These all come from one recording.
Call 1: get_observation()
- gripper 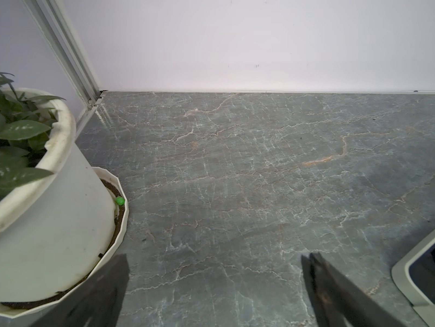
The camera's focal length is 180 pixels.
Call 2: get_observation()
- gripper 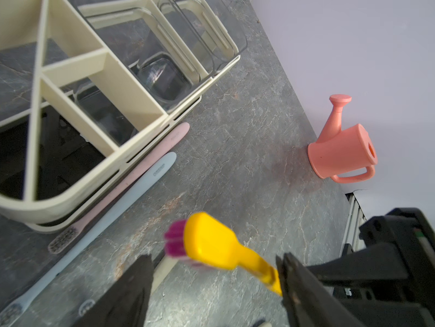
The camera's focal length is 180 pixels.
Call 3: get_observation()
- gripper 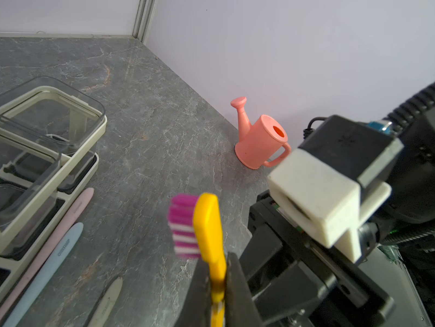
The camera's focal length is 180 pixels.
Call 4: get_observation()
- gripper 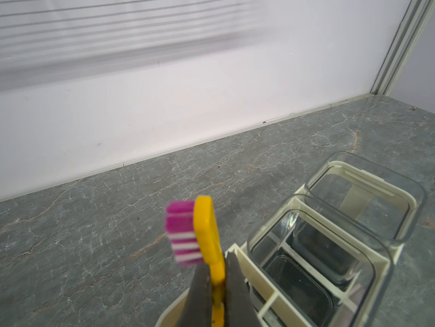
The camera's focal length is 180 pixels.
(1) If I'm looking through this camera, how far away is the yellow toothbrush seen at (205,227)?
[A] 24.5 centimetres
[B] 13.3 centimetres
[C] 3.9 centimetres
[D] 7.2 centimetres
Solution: [D]
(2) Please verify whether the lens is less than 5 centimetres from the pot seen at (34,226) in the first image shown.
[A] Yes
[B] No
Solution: [B]
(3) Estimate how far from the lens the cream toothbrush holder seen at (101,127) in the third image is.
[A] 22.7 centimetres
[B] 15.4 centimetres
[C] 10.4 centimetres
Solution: [A]
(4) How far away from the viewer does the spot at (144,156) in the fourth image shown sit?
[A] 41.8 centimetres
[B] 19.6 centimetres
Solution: [A]
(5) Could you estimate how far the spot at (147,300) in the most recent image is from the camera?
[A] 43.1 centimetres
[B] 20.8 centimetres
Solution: [B]
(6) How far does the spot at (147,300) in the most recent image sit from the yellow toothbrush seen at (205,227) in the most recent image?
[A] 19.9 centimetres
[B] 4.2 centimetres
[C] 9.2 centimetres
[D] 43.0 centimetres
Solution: [A]
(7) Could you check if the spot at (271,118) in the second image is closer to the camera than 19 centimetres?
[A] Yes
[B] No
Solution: [B]
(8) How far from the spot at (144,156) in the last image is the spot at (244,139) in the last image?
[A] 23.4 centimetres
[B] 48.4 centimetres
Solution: [A]
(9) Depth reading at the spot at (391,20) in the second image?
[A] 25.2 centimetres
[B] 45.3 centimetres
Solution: [B]
